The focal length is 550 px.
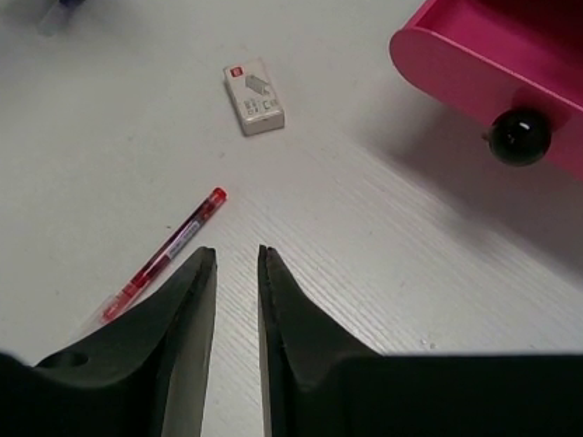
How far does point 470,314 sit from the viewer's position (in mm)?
340

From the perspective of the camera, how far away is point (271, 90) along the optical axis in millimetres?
395

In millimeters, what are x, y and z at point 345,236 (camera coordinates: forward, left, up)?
(362, -35, -11)

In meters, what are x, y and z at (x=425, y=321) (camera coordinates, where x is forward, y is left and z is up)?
(0.338, -0.080, -0.062)

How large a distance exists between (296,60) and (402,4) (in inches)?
4.22

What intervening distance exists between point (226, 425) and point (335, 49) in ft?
0.946

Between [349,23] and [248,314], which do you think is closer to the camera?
[248,314]

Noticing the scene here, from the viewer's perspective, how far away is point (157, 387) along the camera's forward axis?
2.57 inches

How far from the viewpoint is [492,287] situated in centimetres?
34.7

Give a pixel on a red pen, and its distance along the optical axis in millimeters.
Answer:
[161, 255], 350 millimeters

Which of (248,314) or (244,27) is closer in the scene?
(248,314)

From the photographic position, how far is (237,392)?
1.042 feet

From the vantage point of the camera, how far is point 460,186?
379 mm

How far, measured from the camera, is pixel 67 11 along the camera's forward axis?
454 mm

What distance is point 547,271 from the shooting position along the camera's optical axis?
1.156 ft

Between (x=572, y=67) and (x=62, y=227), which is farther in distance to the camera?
(x=62, y=227)

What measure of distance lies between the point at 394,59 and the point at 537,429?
319 mm

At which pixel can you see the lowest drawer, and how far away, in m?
[568, 38], 0.336 m

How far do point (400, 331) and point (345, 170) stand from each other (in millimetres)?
116
